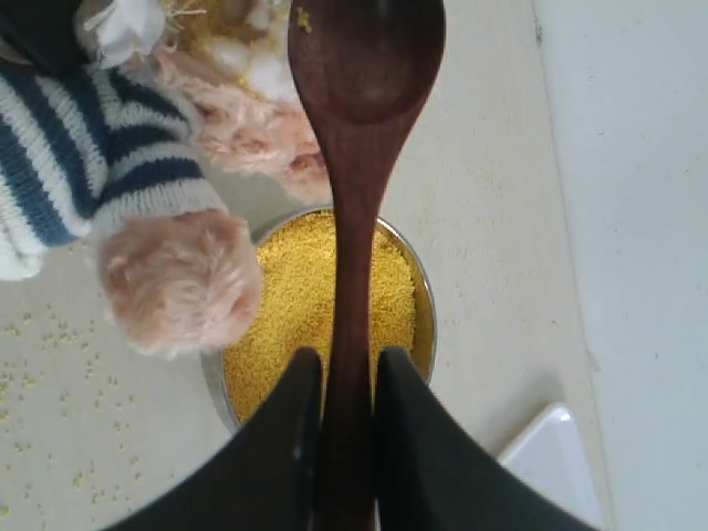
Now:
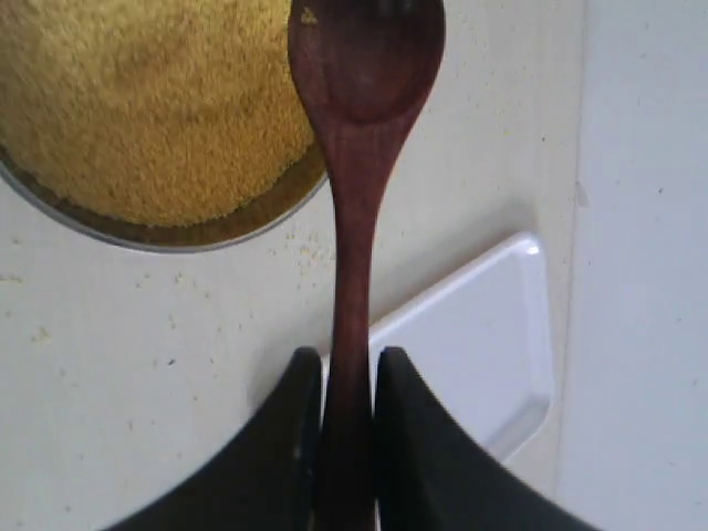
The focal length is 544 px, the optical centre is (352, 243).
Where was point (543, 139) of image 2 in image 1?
[554, 323]
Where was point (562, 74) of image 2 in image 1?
[558, 271]
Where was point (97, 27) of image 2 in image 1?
[279, 324]
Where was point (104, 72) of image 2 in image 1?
[281, 351]
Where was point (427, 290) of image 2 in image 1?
hidden
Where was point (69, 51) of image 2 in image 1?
[266, 345]
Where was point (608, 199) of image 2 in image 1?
[617, 365]
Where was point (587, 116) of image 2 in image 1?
[584, 299]
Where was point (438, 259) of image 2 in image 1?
[491, 436]
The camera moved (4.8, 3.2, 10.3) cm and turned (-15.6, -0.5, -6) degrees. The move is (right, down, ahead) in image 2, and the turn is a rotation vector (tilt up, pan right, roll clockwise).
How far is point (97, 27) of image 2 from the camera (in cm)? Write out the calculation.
Match in image 1: (279, 324)
Lens distortion: small
Corrected for the turn = (279, 324) rotated by (15.6, 0.5, 6) degrees = (284, 167)
Disparity in x = 284 − 97 = 187 px
Pixels from centre = 284 − 352 = -68 px
Depth = (focal length × move right − pixels from centre × move ahead) ÷ disparity = (544 × 4.8 − (-68) × 10.3) ÷ 187 = (2611.2 − (-700.4)) ÷ 187 = 3311.6 ÷ 187 = 17.7 cm
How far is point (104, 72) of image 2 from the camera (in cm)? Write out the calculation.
Match in image 1: (281, 351)
Lens distortion: small
Corrected for the turn = (281, 351) rotated by (15.6, 0.5, 6) degrees = (284, 194)
Disparity in x = 284 − 104 = 180 px
Pixels from centre = 284 − 352 = -68 px
Depth = (focal length × move right − pixels from centre × move ahead) ÷ disparity = (544 × 4.8 − (-68) × 10.3) ÷ 180 = (2611.2 − (-700.4)) ÷ 180 = 3311.6 ÷ 180 = 18.4 cm
